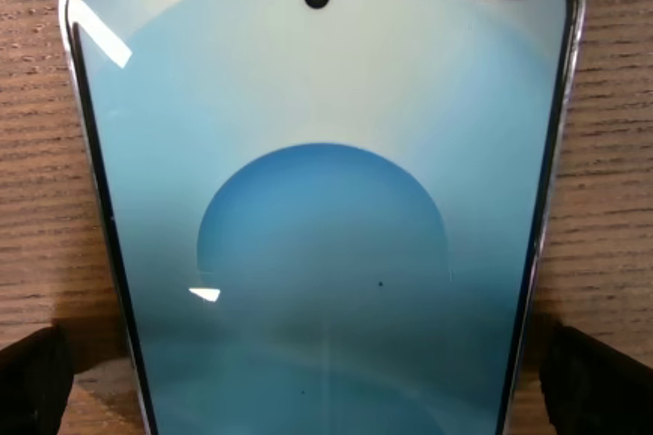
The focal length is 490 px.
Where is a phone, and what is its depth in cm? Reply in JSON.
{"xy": [321, 89], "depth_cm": 7.4}
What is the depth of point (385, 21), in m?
0.070
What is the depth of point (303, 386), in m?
0.096
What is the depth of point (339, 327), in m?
0.090
